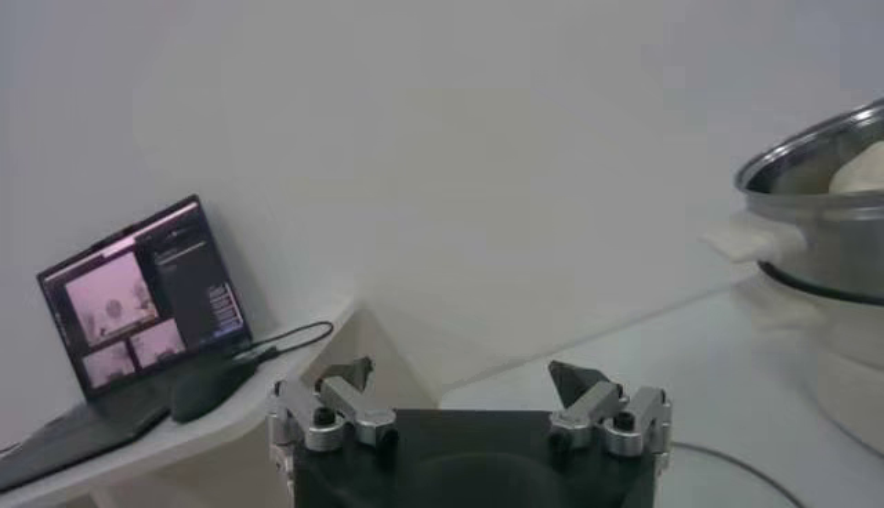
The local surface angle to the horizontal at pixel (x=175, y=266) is 83 deg.
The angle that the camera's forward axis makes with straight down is 80 deg.
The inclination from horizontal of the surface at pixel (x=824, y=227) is 88 deg.
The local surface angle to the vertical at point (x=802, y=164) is 20 deg.
